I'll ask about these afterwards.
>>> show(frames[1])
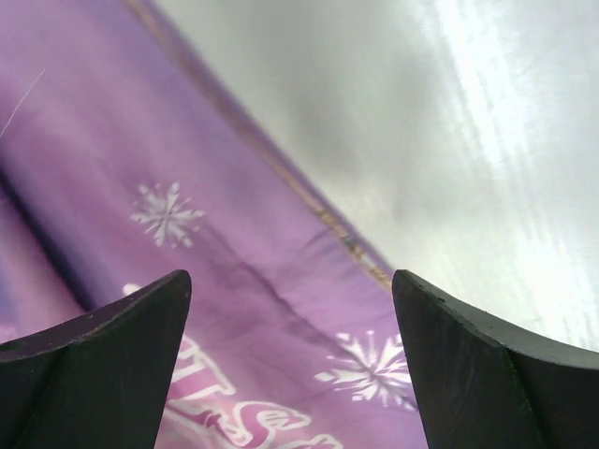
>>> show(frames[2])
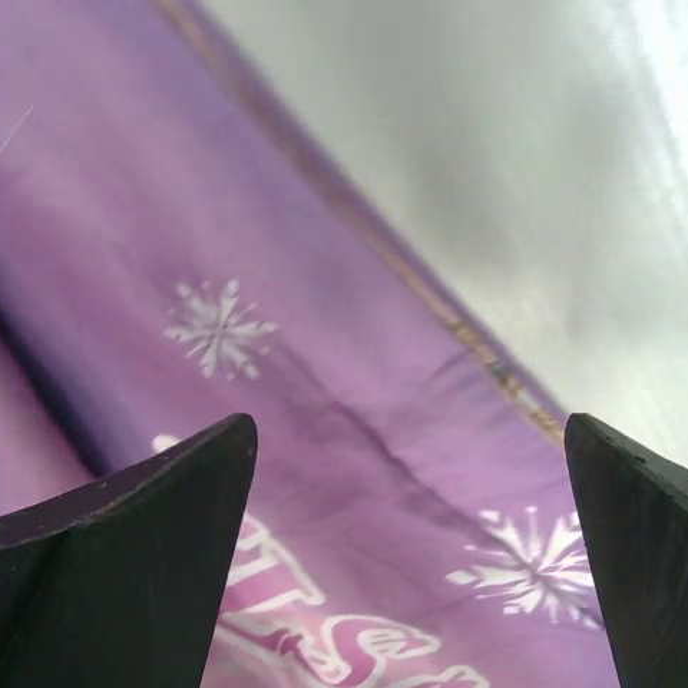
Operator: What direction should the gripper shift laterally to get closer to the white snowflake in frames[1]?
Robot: left
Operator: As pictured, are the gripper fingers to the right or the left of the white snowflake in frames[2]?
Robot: right
